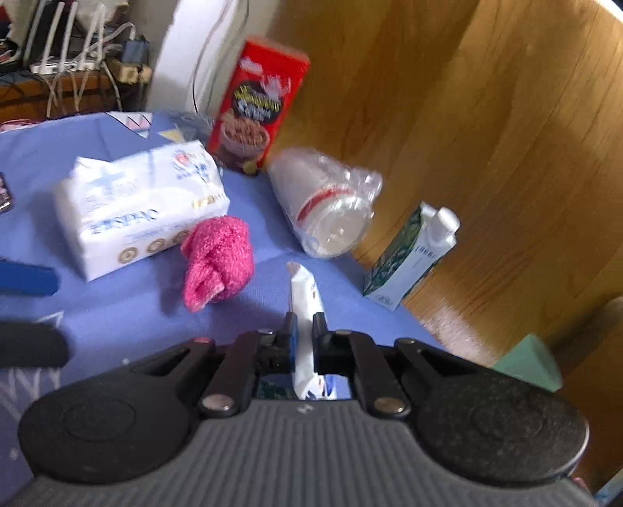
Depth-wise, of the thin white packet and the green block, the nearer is the thin white packet.
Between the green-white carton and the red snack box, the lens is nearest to the green-white carton.
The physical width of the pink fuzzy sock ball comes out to five centimetres.
